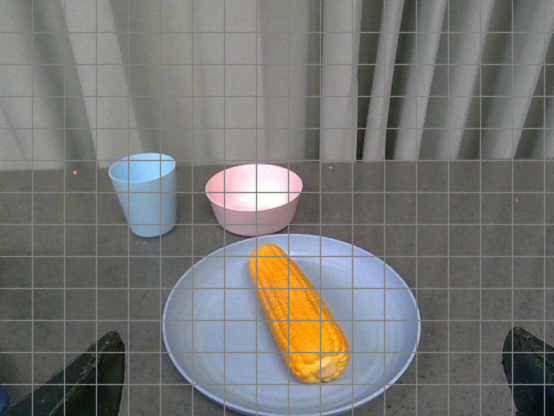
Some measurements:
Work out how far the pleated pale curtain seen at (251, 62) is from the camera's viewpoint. about 63.8 cm
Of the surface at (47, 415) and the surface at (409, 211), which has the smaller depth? the surface at (47, 415)
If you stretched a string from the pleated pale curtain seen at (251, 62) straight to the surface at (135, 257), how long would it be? about 30.8 cm
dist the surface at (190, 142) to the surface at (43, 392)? about 69.3 cm
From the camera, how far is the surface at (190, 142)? about 74.7 cm
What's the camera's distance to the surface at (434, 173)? about 69.1 cm
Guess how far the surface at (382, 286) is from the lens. about 43.5 cm
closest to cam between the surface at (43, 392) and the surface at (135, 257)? the surface at (43, 392)
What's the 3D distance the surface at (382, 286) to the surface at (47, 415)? about 39.2 cm
